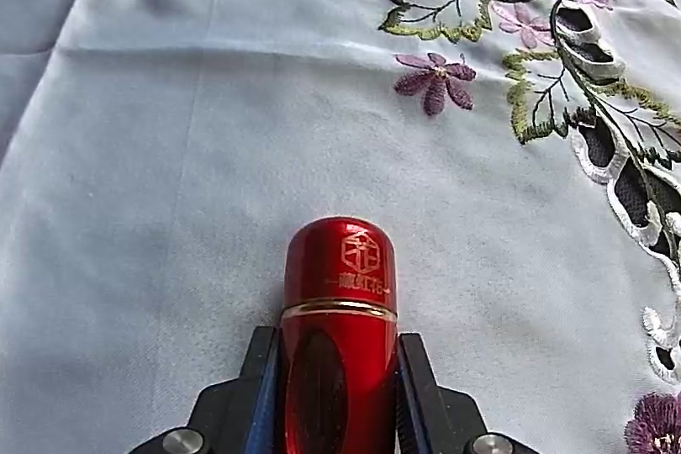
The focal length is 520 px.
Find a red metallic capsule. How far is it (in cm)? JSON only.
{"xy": [335, 425], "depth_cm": 9.9}
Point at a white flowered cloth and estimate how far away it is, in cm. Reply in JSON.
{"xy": [32, 99], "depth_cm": 14.2}
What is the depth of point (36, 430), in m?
0.100
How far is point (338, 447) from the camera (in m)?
0.098
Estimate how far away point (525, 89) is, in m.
0.174
